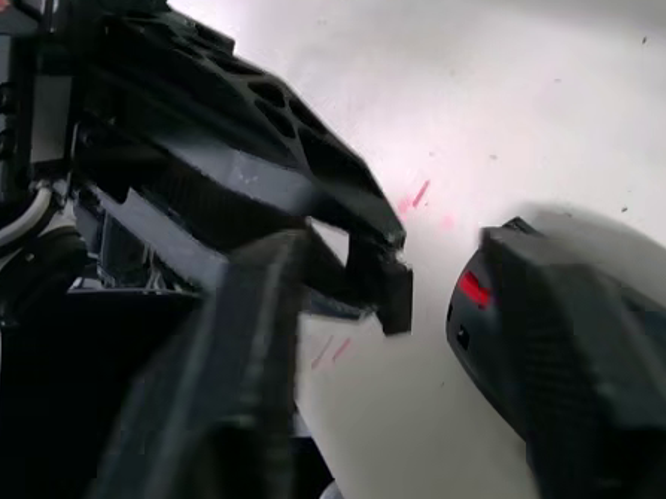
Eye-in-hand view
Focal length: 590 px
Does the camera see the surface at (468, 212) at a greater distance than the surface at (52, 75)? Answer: yes
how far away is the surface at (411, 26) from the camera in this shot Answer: 29.8 centimetres from the camera.
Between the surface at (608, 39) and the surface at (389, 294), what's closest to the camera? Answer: the surface at (389, 294)
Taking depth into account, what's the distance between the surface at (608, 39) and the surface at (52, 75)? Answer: That's roughly 19.1 centimetres.
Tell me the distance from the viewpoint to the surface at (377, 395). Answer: 26.9 centimetres or so.
